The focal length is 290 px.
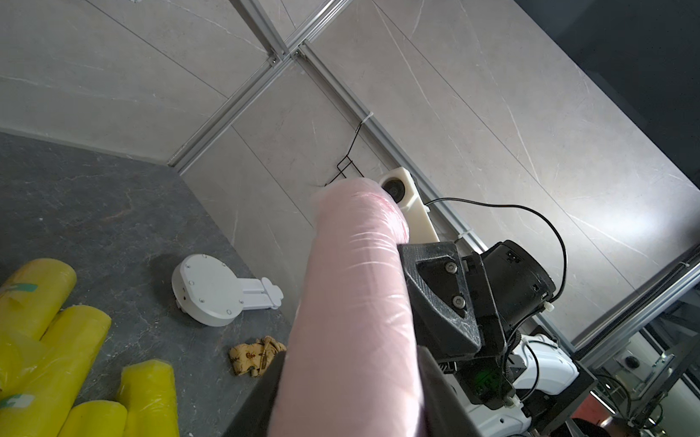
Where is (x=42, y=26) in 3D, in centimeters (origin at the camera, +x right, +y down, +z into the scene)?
(-43.2, -25.4, 39.3)

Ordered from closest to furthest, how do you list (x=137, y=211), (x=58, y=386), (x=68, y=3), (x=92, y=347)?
(x=58, y=386) → (x=92, y=347) → (x=68, y=3) → (x=137, y=211)

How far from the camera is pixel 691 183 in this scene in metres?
0.675

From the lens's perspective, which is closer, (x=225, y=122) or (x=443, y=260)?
(x=443, y=260)

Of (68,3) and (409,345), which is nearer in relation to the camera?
(409,345)

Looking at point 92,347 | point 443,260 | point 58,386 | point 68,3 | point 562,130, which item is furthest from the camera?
point 562,130

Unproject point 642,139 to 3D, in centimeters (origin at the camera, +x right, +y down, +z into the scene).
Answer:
(70.9, -17.9, 68.4)

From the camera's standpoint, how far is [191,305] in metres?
0.449

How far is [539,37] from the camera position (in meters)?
0.704

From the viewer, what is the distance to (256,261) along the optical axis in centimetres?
81.4

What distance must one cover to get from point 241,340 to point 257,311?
103 mm

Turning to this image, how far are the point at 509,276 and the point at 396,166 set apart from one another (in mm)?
545

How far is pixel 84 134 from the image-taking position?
55.6 cm

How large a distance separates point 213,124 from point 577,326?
3.485ft

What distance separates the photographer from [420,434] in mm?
66

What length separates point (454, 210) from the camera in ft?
2.450

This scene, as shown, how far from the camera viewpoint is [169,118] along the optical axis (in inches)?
26.52

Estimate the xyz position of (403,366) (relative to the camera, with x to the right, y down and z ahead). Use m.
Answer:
(0.014, 0.035, 0.075)

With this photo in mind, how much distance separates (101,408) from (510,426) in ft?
1.694

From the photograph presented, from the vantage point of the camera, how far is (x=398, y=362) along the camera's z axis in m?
0.075

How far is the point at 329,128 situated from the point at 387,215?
68.8 cm

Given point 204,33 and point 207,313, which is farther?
point 204,33

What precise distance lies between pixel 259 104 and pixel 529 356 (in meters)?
0.802
